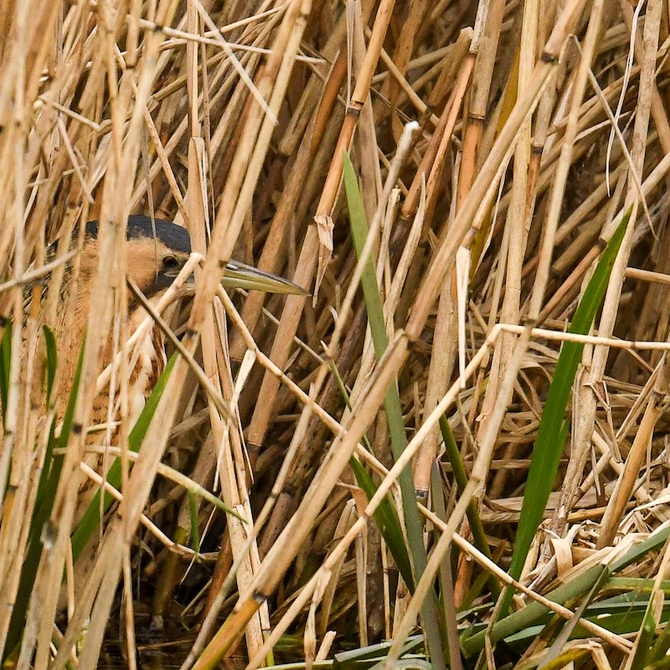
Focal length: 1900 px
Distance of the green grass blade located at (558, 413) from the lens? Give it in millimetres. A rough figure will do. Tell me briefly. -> Estimated at 1180 mm.
